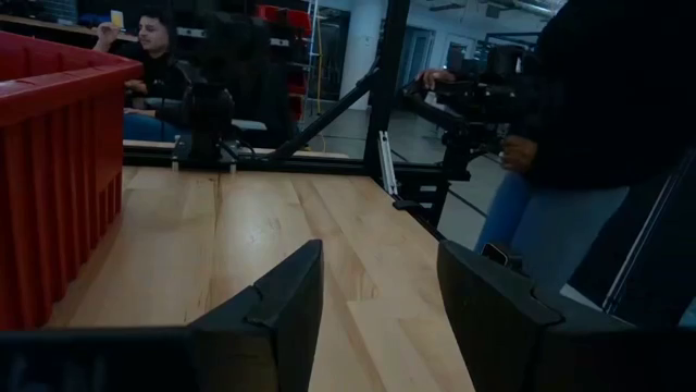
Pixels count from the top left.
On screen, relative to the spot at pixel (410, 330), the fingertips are higher.
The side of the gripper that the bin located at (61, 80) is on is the left.
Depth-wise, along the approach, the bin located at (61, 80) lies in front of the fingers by 6.4 inches.
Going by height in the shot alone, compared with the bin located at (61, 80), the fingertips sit lower.
